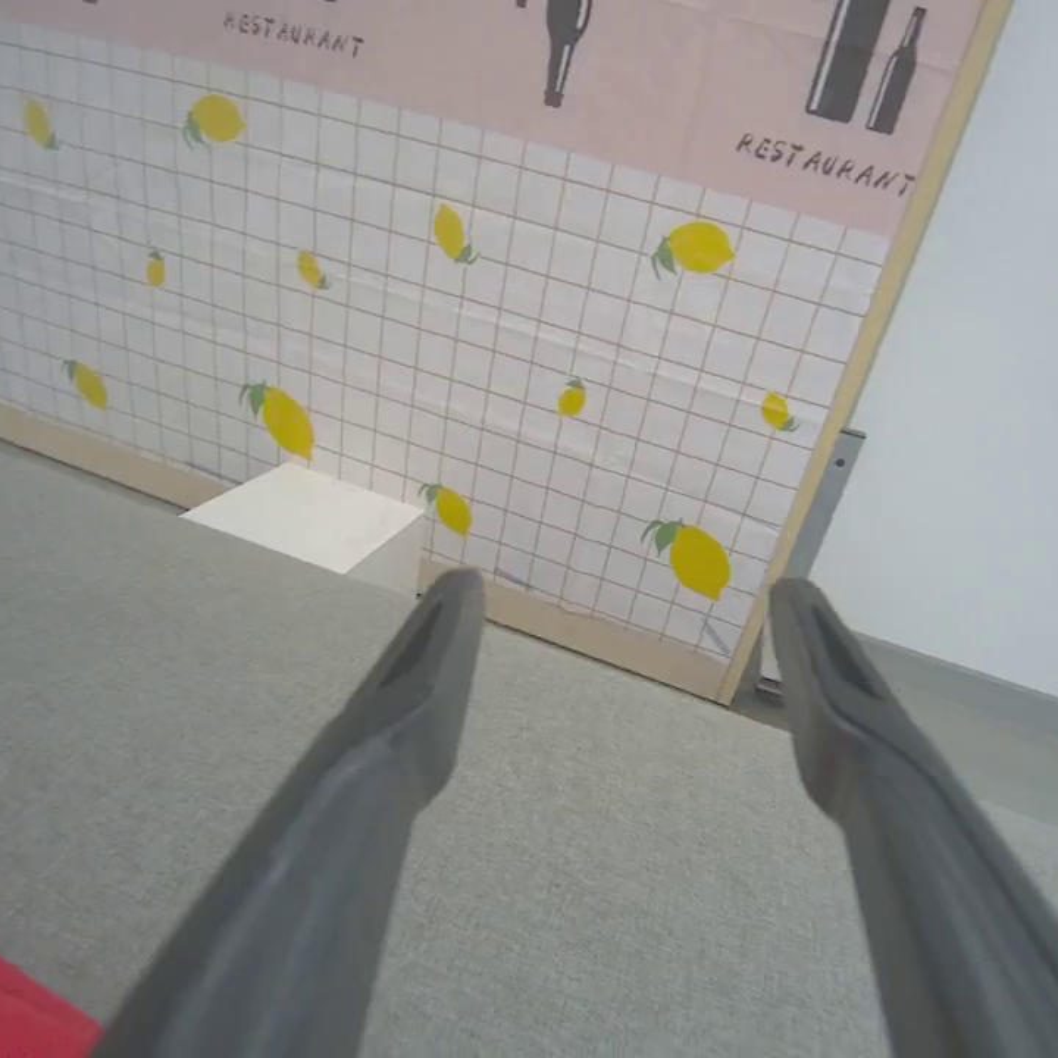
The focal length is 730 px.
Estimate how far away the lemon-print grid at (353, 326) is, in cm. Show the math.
Real span ≈ 47.4 cm
Endpoints: (316, 468), (411, 112)
Span in the image = √((411 - 316)² + (468 - 112)²) = 368 px
Distance from the camera = focal length · real span / span in the image = 730 · 47.4 / 368 = 94.0 cm
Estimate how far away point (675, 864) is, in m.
0.319
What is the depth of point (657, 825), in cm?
33.7
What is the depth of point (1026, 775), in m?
1.012
